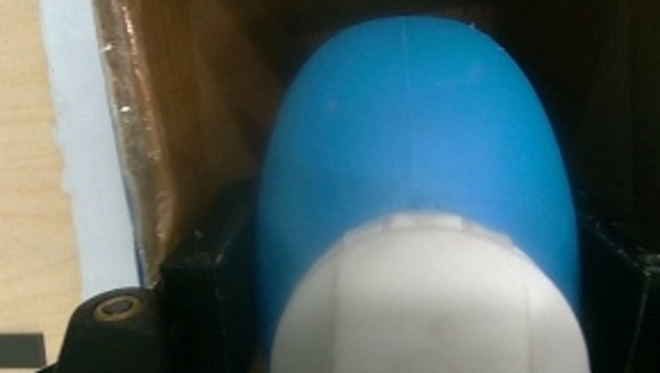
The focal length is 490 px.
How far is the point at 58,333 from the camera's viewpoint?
10.72 inches

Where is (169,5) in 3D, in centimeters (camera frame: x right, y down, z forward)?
(-3.1, -3.5, 9.7)

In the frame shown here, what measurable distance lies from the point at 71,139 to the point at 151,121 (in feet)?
0.637

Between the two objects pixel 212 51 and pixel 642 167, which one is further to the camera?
pixel 212 51

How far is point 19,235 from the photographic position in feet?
0.890

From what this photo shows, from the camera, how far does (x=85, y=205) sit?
25.6cm

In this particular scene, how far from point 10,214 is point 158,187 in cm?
23.6

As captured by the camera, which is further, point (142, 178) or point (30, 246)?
point (30, 246)

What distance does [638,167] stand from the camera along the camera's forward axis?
0.281ft

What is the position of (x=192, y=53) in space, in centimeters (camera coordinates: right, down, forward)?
(-2.9, -2.8, 10.6)

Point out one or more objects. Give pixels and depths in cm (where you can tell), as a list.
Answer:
- box [146,130]: 8.6 cm
- bottle [419,255]

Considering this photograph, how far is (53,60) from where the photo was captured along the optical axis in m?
0.251

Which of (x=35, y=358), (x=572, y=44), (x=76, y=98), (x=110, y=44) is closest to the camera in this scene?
(x=110, y=44)

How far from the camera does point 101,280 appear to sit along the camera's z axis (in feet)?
0.851

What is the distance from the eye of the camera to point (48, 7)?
0.818 ft

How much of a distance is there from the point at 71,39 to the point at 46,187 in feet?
0.256

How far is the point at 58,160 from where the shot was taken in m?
0.263
